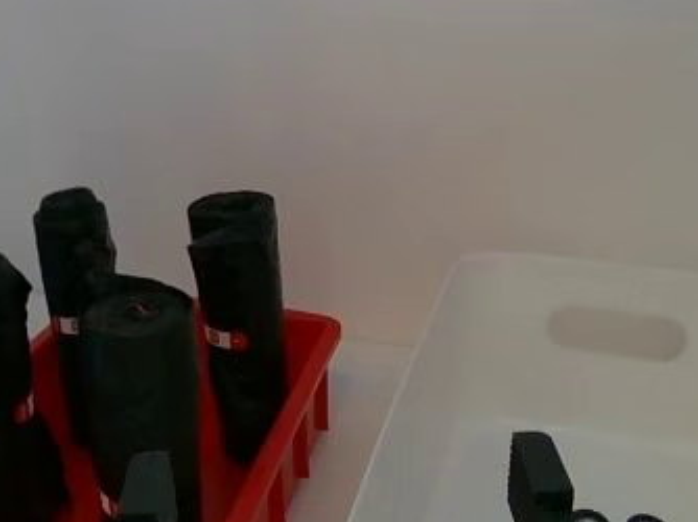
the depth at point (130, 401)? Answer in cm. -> About 32.9 centimetres from the camera.
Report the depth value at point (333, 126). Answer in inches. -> About 22.3 inches.
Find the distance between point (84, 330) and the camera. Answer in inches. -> Estimated at 13.0 inches.
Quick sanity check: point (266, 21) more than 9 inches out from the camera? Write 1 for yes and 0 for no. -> 1
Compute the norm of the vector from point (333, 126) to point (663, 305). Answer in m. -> About 0.241 metres.
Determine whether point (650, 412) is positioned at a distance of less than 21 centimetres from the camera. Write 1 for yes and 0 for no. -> 0
